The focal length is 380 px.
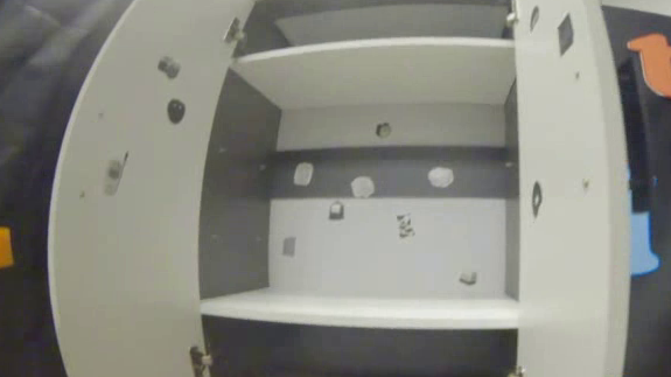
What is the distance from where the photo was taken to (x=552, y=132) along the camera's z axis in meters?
0.296

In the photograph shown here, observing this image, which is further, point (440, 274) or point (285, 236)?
point (285, 236)

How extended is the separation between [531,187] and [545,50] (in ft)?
0.573

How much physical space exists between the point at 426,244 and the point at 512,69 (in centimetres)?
43.0

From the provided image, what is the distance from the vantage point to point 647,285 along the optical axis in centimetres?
67.9

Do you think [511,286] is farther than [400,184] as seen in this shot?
No

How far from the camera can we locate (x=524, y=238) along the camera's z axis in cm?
38.7

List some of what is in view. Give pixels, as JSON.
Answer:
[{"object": "cabinet", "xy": [361, 308]}]

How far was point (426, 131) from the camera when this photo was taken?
2.588ft

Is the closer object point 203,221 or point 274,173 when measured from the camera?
point 203,221

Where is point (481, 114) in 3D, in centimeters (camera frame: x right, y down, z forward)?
(30.6, -19.2, 76.2)

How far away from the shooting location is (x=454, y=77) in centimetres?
65.6

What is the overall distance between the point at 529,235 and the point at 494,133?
44.5 cm

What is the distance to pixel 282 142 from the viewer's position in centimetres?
87.5

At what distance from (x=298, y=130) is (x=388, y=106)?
0.214m

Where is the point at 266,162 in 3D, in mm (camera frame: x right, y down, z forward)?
(-157, -67, 830)

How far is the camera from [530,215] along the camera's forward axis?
366 millimetres

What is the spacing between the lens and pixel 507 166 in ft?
2.359
